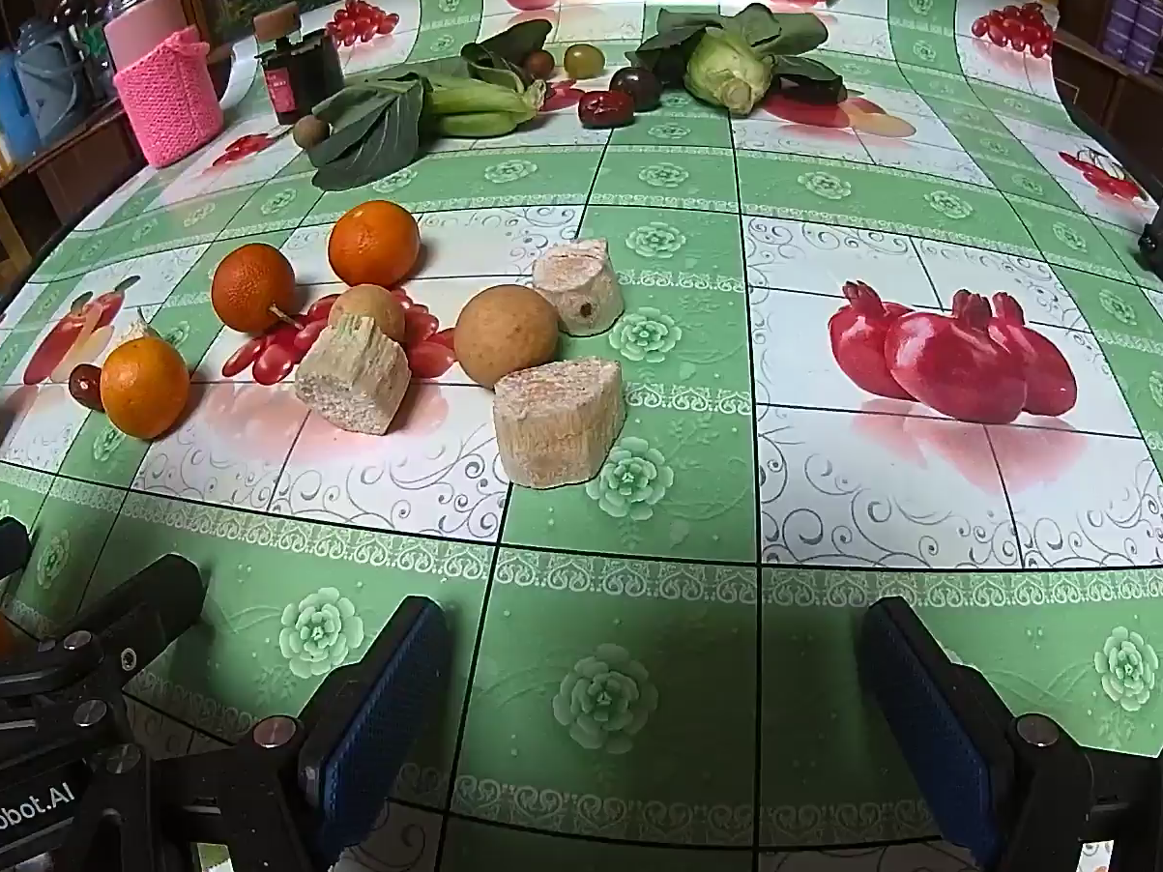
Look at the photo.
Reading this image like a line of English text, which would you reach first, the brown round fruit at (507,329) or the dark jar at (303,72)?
The dark jar.
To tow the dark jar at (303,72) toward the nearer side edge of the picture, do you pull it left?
Yes.
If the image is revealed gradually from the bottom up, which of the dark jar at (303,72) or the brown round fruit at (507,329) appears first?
The brown round fruit.
